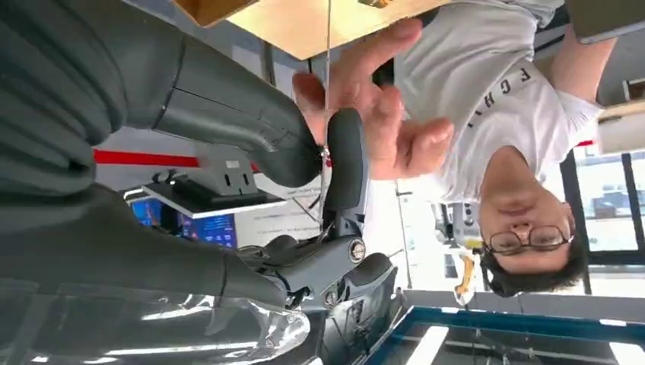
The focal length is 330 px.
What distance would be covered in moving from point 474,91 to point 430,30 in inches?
7.94

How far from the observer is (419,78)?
857 mm

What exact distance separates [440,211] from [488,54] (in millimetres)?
1476

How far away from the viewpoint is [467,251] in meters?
1.833

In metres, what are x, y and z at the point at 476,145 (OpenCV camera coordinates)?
(0.360, -0.092, 0.769)

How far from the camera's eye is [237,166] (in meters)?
1.418

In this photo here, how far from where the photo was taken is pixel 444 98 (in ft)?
2.689

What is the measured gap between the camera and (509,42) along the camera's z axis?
0.806 m

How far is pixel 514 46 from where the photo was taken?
80.8 centimetres

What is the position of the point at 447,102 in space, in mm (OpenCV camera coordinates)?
(309, -205, 814)

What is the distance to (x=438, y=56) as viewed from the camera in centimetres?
83.1

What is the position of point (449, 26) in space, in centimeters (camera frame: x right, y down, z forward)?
(31.7, -39.7, 82.2)

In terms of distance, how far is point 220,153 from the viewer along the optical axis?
1.362 metres

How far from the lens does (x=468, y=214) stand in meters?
1.857
